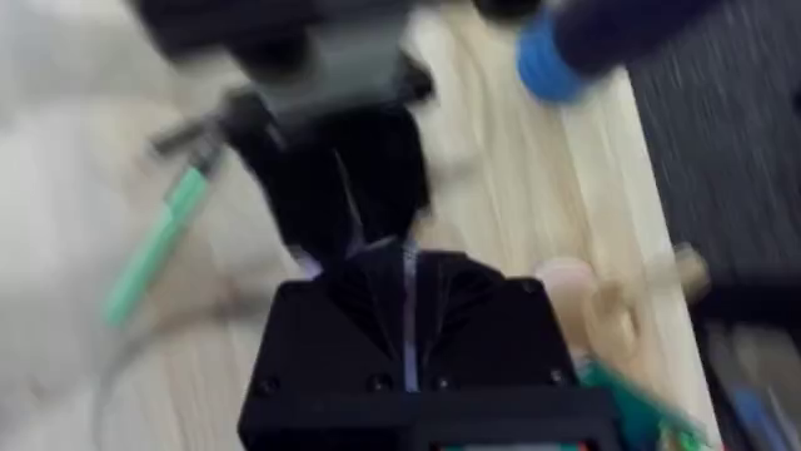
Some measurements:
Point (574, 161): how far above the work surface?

0.0 cm

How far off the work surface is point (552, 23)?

5.6 cm

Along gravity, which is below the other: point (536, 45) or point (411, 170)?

point (536, 45)

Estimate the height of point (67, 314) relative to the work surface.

0.0 cm

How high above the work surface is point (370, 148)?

13.1 cm

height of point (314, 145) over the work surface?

13.1 cm

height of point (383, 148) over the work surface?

13.1 cm

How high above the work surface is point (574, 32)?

7.7 cm

